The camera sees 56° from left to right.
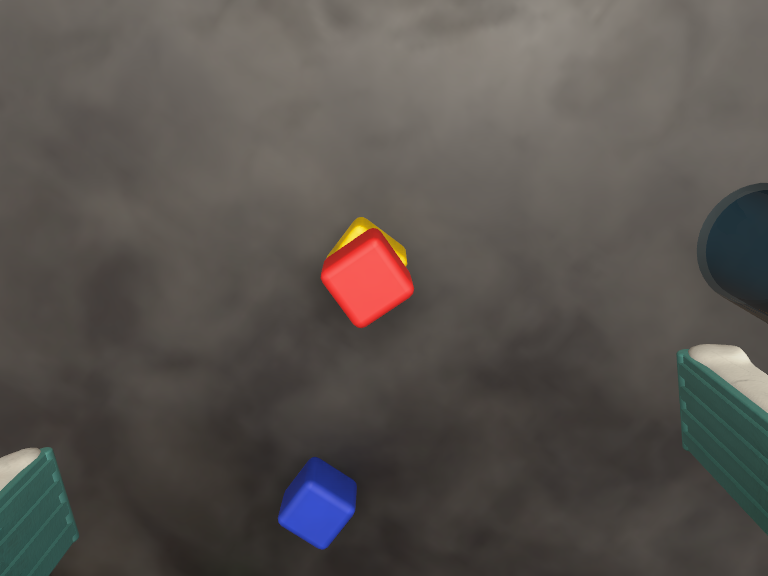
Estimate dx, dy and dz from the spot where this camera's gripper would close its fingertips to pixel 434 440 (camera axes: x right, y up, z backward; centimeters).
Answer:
(2.3, -2.2, -10.7)

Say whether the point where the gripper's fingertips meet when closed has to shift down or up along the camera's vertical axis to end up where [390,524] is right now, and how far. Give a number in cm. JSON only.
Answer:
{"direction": "down", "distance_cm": 5.7}

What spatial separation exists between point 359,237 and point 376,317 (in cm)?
2.7

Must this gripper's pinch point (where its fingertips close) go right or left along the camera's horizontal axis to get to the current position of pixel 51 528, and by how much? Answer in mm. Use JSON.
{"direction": "left", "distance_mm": 71}

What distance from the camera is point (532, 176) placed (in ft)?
0.82

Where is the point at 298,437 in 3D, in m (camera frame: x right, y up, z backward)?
(-0.033, -0.057, -0.275)

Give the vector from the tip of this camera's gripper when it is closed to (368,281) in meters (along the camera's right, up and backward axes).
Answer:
(-0.001, 0.039, -0.045)

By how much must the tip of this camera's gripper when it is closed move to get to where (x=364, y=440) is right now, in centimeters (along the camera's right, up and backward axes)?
(-0.4, -2.2, -10.7)

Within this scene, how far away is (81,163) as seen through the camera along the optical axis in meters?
0.25

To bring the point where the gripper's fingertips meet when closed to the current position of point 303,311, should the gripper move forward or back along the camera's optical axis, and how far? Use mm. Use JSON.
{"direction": "forward", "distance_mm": 94}

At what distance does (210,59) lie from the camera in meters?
0.24

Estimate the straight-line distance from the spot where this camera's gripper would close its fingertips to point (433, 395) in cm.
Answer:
10.4

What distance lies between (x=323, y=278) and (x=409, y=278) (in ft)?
0.09

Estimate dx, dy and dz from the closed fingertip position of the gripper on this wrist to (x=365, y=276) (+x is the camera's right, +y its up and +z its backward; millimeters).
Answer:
(-2, 40, -45)

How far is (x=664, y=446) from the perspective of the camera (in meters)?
0.28

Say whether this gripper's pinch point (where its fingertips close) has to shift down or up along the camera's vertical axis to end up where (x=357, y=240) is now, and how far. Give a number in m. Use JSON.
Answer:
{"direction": "up", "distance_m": 0.051}

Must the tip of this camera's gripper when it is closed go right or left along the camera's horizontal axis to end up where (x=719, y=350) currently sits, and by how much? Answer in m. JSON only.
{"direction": "right", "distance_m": 0.076}

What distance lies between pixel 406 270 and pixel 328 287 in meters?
0.03

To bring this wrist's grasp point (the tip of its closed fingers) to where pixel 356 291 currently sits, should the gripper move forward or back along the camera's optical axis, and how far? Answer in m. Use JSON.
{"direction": "forward", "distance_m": 0.046}

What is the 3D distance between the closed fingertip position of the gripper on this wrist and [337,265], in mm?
63
